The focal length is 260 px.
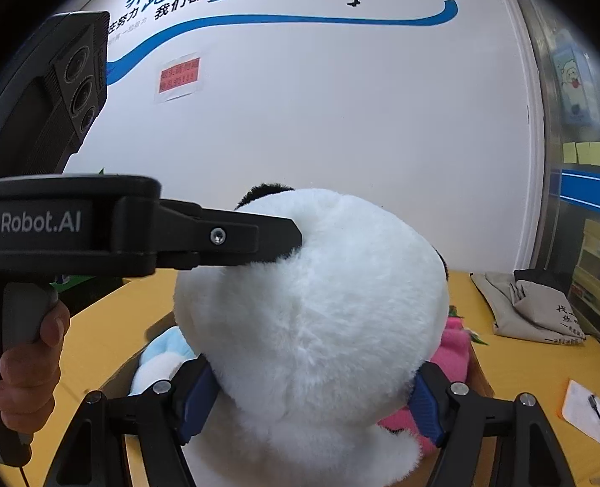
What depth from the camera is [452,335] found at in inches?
8.65

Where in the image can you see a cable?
[593,404]

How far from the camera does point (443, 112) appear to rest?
1.956ft

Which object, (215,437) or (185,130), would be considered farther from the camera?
(185,130)

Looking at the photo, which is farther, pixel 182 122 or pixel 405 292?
pixel 182 122

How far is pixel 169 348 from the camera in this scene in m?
0.235

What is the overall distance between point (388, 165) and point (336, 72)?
330mm

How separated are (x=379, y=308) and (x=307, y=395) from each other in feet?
0.123

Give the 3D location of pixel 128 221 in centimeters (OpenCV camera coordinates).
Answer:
(-3.7, -0.6, 4.8)

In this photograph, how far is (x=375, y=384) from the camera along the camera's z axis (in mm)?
76

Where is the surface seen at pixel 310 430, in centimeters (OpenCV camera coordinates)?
(0.3, 6.7, 7.5)

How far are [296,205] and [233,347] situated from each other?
0.057 m

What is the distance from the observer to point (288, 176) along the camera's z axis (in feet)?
2.528

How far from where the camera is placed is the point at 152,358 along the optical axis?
0.225 metres

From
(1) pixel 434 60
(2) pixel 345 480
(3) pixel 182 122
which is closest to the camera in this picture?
(2) pixel 345 480

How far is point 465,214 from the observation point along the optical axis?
0.658 m

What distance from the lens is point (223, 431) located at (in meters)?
0.081

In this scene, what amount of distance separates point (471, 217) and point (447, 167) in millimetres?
169

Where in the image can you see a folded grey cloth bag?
[531,309]
